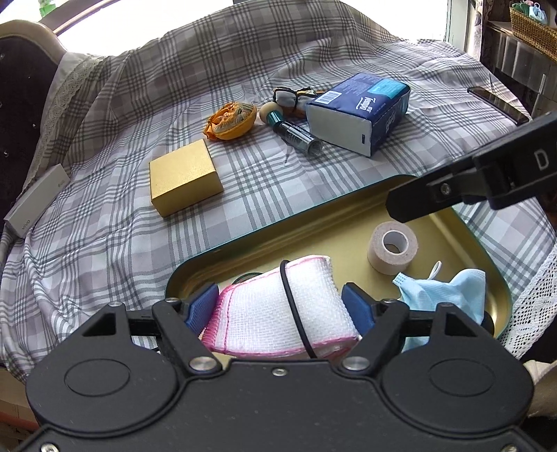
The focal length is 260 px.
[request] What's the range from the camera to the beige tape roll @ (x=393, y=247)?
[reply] 251 mm
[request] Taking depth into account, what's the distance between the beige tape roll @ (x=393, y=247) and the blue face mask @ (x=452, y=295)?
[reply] 93 mm
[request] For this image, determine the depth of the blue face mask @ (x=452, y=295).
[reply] 167 mm
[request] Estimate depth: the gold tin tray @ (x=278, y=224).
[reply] 261 mm
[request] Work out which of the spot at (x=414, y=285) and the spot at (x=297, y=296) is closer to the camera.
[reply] the spot at (x=297, y=296)
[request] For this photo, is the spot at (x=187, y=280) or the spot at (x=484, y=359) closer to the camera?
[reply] the spot at (x=484, y=359)
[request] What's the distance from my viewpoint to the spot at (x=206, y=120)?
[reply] 453 mm
